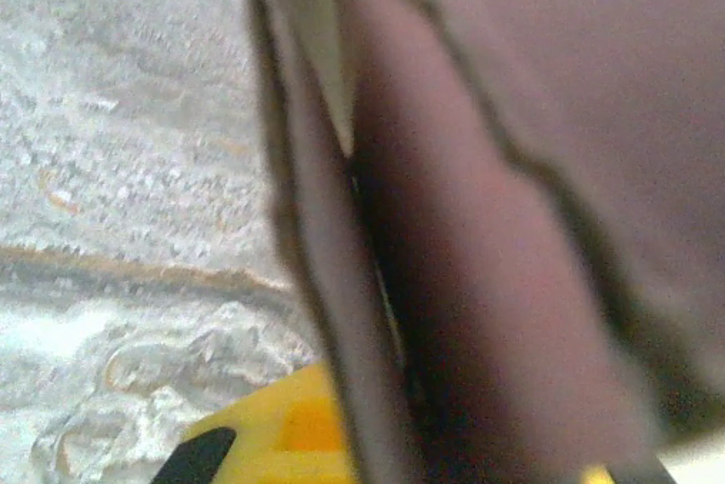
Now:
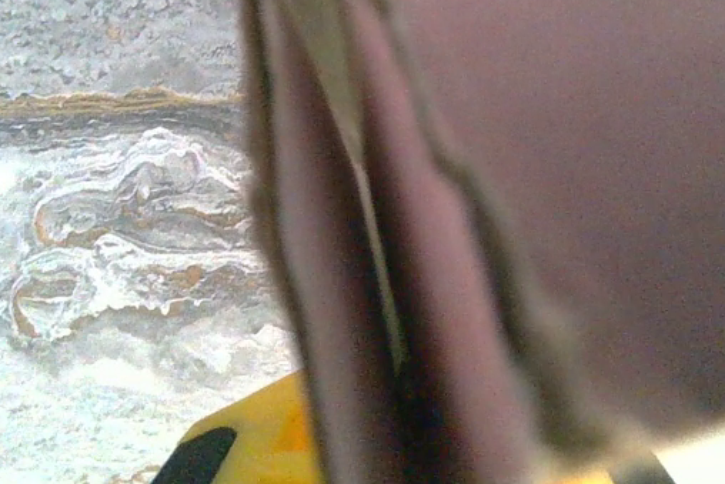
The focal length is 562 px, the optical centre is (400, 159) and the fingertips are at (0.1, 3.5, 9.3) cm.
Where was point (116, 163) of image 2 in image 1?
[191, 327]
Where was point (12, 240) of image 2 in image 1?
[81, 380]
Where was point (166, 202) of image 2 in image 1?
[223, 366]
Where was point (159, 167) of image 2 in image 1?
[225, 336]
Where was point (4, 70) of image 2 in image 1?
[128, 238]
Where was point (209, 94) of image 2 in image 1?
[281, 283]
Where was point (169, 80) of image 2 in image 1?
[253, 266]
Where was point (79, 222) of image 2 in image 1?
[144, 372]
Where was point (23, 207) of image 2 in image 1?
[102, 352]
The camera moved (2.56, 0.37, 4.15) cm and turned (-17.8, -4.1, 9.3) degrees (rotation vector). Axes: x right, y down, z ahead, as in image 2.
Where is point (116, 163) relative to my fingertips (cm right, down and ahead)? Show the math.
In image 1: (191, 327)
Lens distortion: small
With the camera's turn undone = (191, 327) rotated by (17.8, 4.1, -9.3) degrees = (259, 173)
Disparity in x = 259 - 116 = 143 px
Pixels from centre = 259 - 400 = -141 px
Depth = (focal length × move right - pixels from centre × move ahead) / disparity = (562 × 2.56 - (-141) × 4.15) / 143 = (1438.72 - (-585.15)) / 143 = 2023.87 / 143 = 14.2 cm
Right of the camera = (x - centre x) × depth / focal length = (116 - 400) × 14.2 / 562 = -7.2 cm
Down from the camera = (y - centre y) × depth / focal length = (163 - 159) × 14.2 / 562 = 0.1 cm
From the fingertips = (right, down, depth) - fingertips = (-7.2, 0.1, 14.2) - (0.1, 3.5, 9.3) = (-7.3, -3.4, 4.9) cm
If I closed now, would that point be between the fingertips? no
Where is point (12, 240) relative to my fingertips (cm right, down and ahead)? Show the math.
In image 1: (81, 380)
Lens distortion: small
With the camera's turn undone = (81, 380) rotated by (17.8, 4.1, -9.3) degrees = (176, 231)
Disparity in x = 176 - 12 = 164 px
Pixels from centre = 176 - 400 = -224 px
Depth = (focal length × move right - pixels from centre × move ahead) / disparity = (562 × 2.56 - (-224) × 4.15) / 164 = (1438.72 - (-929.6)) / 164 = 2368.32 / 164 = 14.4 cm
Right of the camera ≈ -10.1 cm
Down from the camera ≈ 2.1 cm
From the fingertips = (right, down, depth) - fingertips = (-10.1, 2.1, 14.4) - (0.1, 3.5, 9.3) = (-10.2, -1.4, 5.1) cm
If I closed now, would that point be between the fingertips? no
